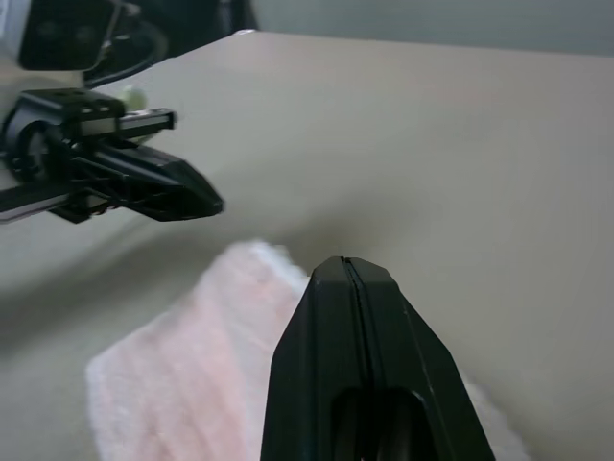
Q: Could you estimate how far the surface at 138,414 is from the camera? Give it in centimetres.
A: About 17 cm.
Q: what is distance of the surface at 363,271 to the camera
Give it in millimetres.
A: About 81 mm.
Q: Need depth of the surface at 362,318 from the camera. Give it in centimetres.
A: About 7 cm.
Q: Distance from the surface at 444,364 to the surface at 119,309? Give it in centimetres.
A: About 21 cm.
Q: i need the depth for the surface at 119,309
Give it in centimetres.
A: About 22 cm.
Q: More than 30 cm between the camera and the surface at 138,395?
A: Nope.
